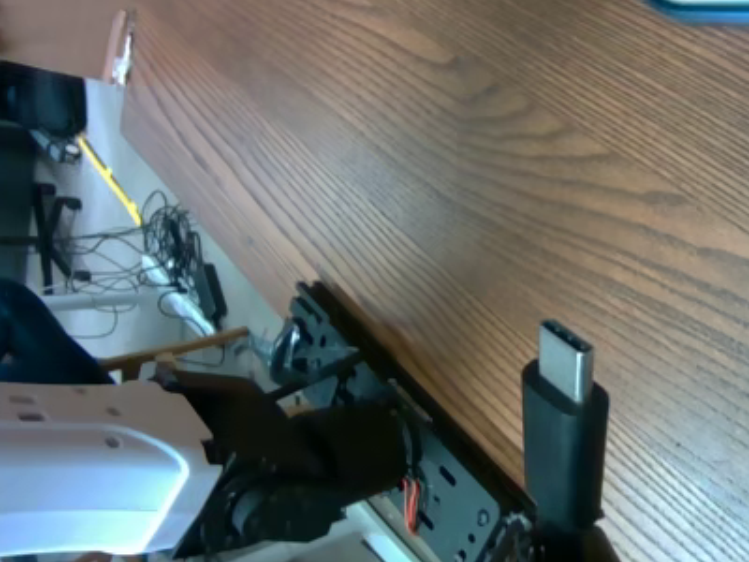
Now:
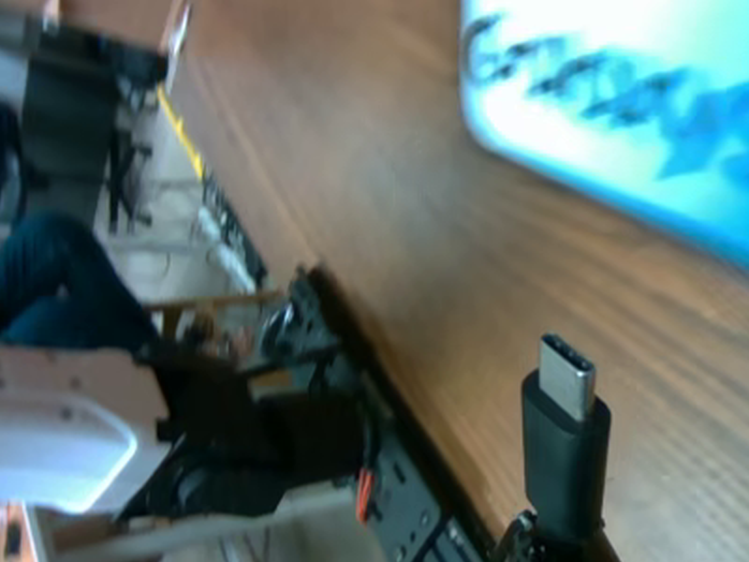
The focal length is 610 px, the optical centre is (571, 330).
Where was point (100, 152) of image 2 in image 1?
[22, 211]
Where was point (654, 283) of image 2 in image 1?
[700, 238]
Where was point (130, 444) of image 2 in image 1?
[182, 469]
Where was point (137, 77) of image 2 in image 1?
[53, 128]
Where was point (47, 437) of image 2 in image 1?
[96, 477]
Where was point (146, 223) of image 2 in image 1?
[85, 279]
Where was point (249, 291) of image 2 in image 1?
[209, 334]
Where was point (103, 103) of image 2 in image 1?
[21, 159]
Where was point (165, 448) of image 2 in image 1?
[217, 471]
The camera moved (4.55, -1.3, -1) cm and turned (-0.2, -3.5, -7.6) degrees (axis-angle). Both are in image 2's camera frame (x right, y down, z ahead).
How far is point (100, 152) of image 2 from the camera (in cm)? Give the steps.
Match in image 1: (22, 211)
Lens distortion: small
With the camera's turn undone = (22, 211) rotated by (0.2, 3.5, 7.6) degrees = (105, 149)
Parallax in x = 105 - 100 = 5 px, too small to triangulate
Estimated depth ~ 335.3 cm
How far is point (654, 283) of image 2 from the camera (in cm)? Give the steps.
Match in image 1: (700, 238)
Lens distortion: small
With the camera's turn undone = (700, 238) rotated by (0.2, 3.5, 7.6) degrees = (751, 255)
Parallax in x = 751 - 654 = 97 px
Pixels from centre = 751 - 571 = 180 px
Depth = (focal length * move right - pixels from centre * move ahead) / parallax = (610 * 4.55 - 180 * (-1)) / 97 = (2775.5 - (-180)) / 97 = 2955.5 / 97 = 30.5 cm
